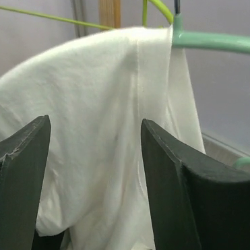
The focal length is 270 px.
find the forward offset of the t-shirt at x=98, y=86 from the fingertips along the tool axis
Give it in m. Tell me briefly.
Still 0.036 m.
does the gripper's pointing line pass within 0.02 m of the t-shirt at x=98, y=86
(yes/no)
Yes.
